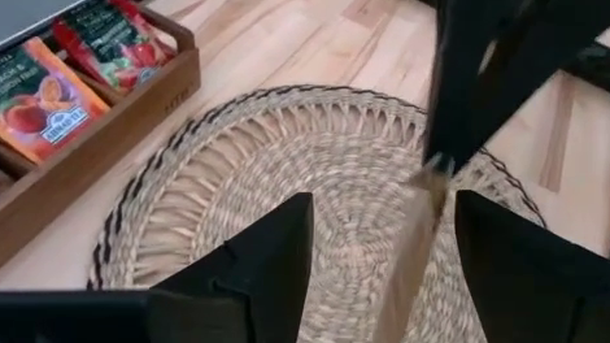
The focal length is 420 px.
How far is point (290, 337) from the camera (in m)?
0.083
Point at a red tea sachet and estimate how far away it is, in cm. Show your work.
Location: (105, 35)
Opposite edges: (81, 4), (143, 79)
Span in the image = sqrt((143 - 81)^2 + (79 - 4)^2) = 97 px
Actual span: about 7.5 cm
Depth = focal length * actual span / span in the image = 420 * 7.5 / 97 = 32.5 cm
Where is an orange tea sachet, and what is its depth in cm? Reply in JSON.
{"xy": [22, 95], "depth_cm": 28.7}
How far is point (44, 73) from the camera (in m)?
0.300
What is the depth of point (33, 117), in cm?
28.7
